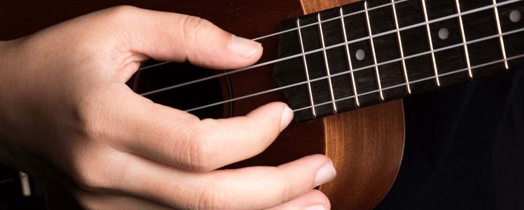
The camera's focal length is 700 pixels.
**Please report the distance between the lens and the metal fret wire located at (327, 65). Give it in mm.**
302 millimetres

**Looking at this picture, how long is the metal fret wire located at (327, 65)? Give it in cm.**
4.4 centimetres

